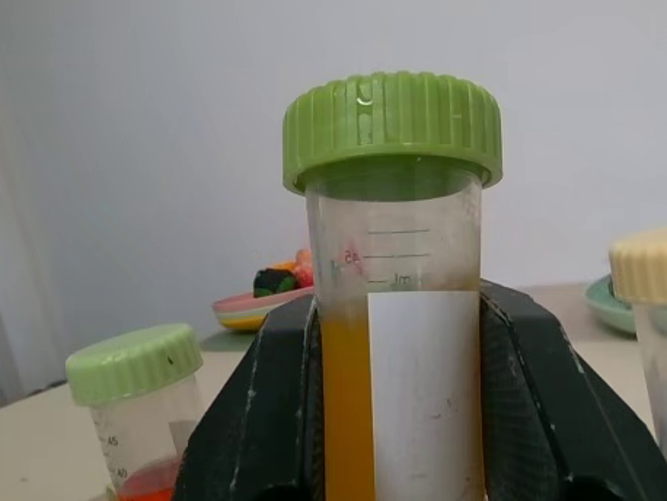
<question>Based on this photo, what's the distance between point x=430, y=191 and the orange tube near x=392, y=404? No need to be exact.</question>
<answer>3 centimetres</answer>
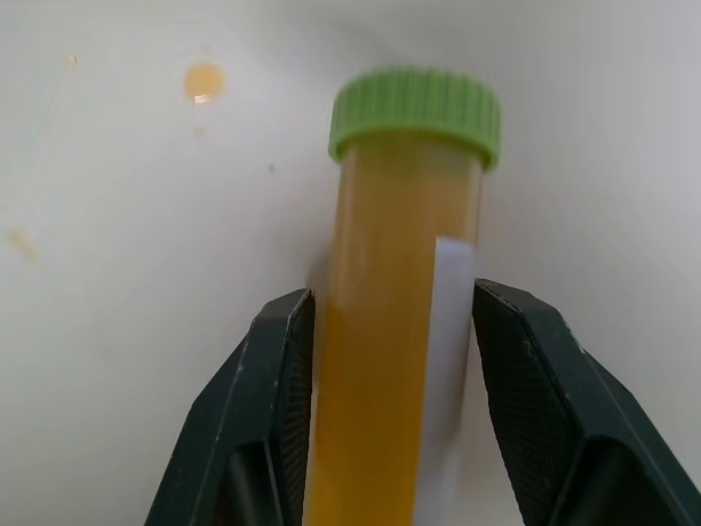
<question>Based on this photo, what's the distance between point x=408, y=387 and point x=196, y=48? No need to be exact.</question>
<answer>10 centimetres</answer>
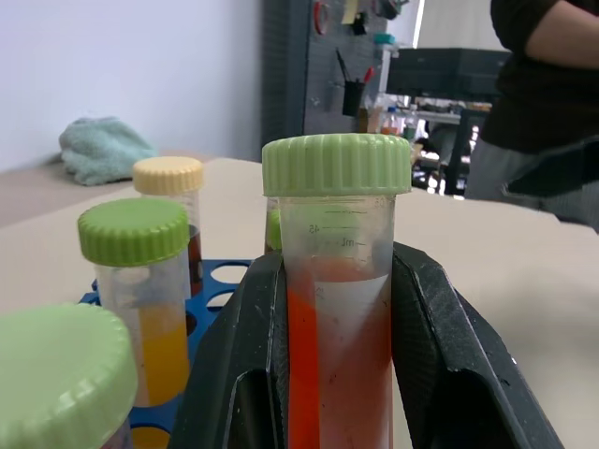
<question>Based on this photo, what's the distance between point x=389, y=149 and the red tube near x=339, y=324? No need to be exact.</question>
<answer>4 centimetres</answer>
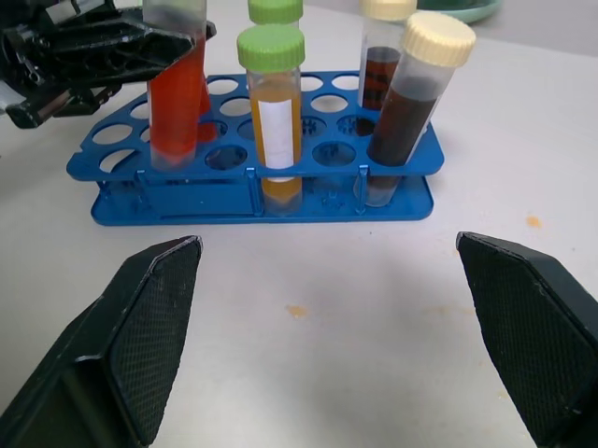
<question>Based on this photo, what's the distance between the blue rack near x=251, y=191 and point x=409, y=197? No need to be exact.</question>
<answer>11 centimetres</answer>
